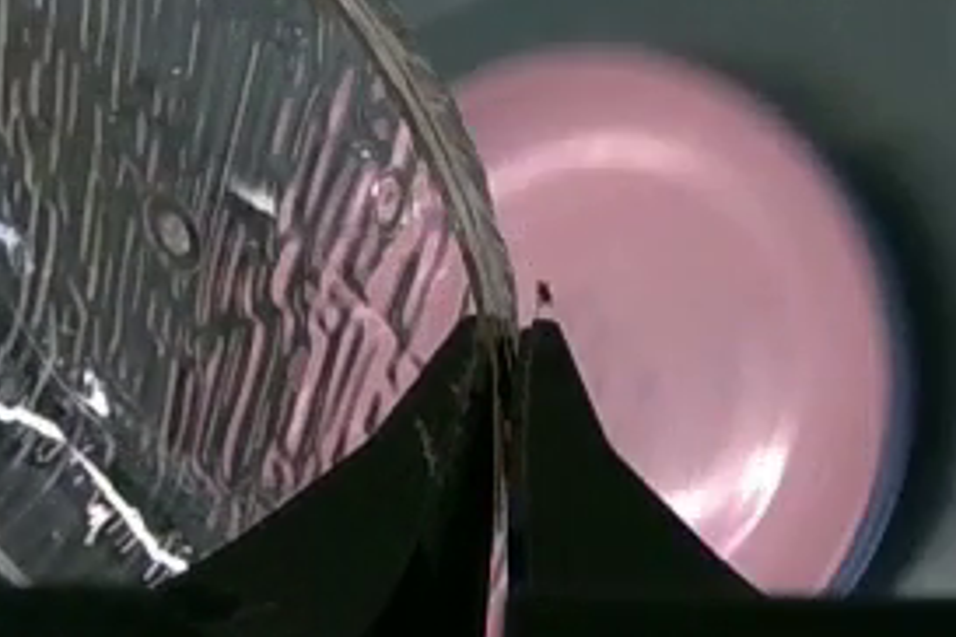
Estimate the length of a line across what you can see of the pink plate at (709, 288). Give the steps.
True span ≈ 17.5 cm
Edge pixels: (568, 53), (874, 559)
Span in pixels = √((874 − 568)² + (559 − 53)²) = 591 px
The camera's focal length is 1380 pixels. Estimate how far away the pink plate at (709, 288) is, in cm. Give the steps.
Distance = focal length × true span ÷ span in pixels = 1380 × 17.5 ÷ 591 = 40.9 cm
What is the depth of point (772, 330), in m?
0.40
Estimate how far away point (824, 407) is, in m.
0.39
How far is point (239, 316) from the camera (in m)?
0.17
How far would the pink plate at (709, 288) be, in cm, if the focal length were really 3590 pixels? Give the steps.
Distance = focal length × true span ÷ span in pixels = 3590 × 17.5 ÷ 591 = 106.3 cm
